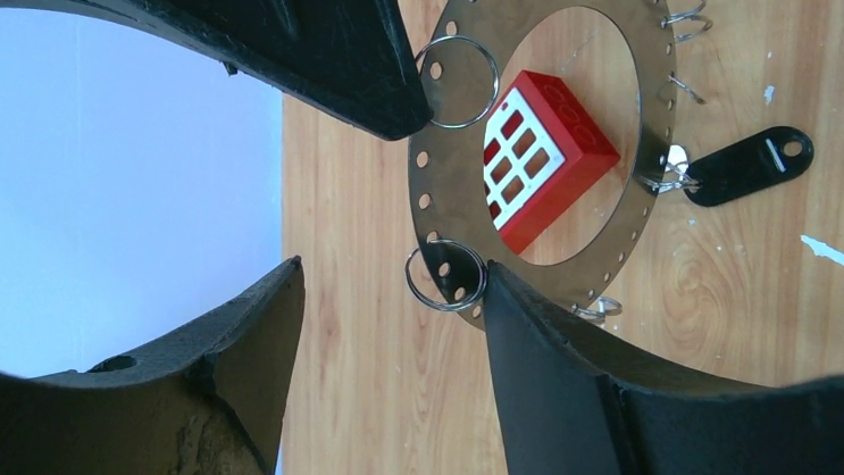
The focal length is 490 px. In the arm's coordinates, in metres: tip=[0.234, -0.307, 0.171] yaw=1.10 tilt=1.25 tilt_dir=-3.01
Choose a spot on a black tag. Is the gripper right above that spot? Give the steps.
Black tag: pixel (749, 167)
Going straight down, the gripper lands at: (677, 253)
Gap right in the image ≈ 0.032 m
Gap up in the image ≈ 0.039 m
Image right, in the arm's axes = (cos(yaw), sin(yaw)) = (cos(1.10), sin(1.10)) = (0.454, 0.891)
Image up, in the arm's axes = (-sin(yaw), cos(yaw)) = (-0.891, 0.454)
Move = gap right × image right + gap up × image up = 0.032 × (0.454, 0.891) + 0.039 × (-0.891, 0.454) = (-0.020, 0.046) m
New position = tip + move = (0.234, -0.307) + (-0.020, 0.046) = (0.214, -0.261) m
Distance to move = √((-0.020)² + 0.046²) = 0.050 m
Lined up (within 0.02 m)? 0.050 ≥ 0.02, so no
